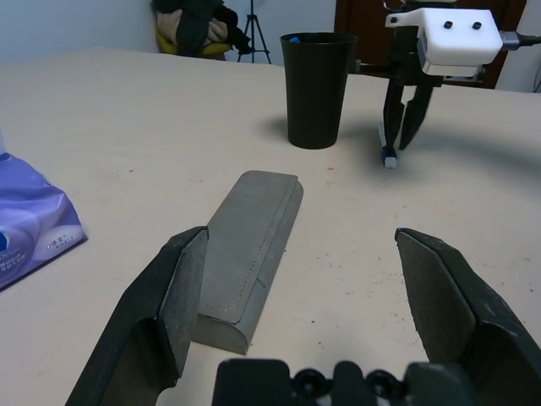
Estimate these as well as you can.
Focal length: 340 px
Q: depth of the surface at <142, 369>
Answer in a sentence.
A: Seen from the camera, the surface at <142, 369> lies at a depth of 7.5 centimeters.
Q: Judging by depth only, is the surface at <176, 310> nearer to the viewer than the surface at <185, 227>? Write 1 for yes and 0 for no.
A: 1
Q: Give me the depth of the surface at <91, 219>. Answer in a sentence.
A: The camera sees the surface at <91, 219> at a depth of 28.3 centimeters.
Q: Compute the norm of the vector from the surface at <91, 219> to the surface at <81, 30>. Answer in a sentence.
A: As the crow flies, the surface at <91, 219> to the surface at <81, 30> is 143.7 centimeters.
